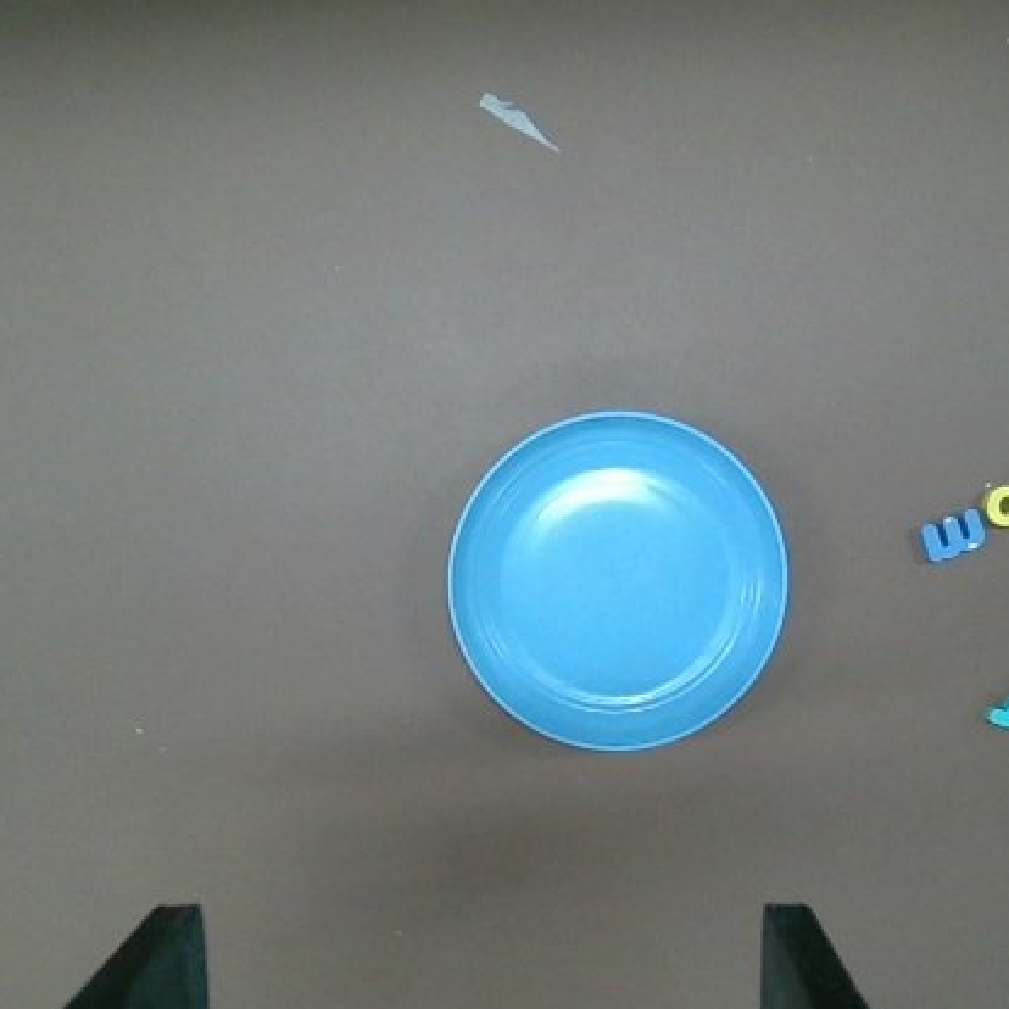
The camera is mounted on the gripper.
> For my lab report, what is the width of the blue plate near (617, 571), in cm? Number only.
19.6
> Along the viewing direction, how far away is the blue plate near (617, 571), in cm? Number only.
56.4
